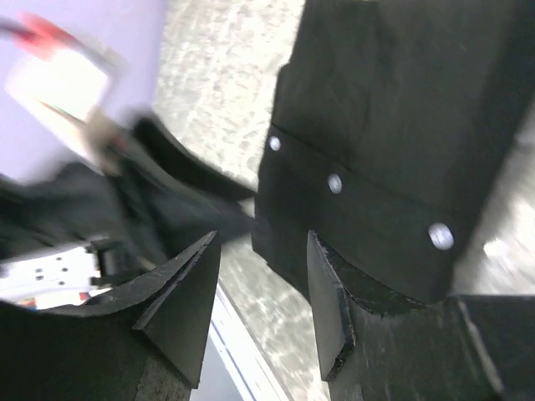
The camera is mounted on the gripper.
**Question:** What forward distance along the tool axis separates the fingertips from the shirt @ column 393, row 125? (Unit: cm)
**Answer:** about 11.0 cm

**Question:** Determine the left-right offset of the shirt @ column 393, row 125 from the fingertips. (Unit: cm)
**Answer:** 9.0 cm right

